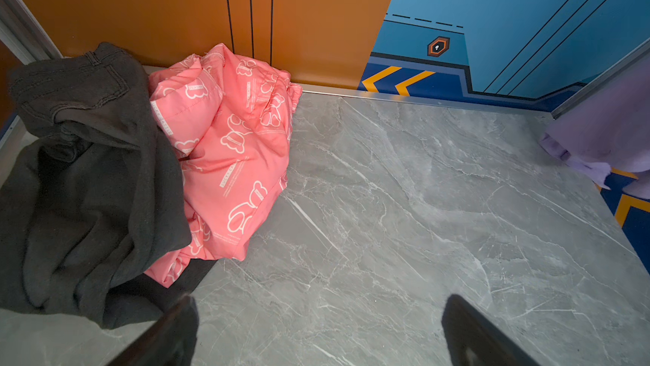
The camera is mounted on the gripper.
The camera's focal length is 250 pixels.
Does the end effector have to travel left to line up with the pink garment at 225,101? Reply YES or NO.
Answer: YES.
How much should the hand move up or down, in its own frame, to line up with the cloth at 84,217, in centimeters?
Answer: Down by 8.1 cm.
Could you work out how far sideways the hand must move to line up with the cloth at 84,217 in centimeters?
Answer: Left by 25.5 cm.
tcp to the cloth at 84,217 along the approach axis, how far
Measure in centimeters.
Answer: Approximately 16.1 cm.
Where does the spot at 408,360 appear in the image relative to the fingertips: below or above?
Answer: Below.
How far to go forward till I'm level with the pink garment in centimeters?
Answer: Approximately 31.9 cm.
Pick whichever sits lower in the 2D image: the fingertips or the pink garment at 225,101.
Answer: The fingertips.
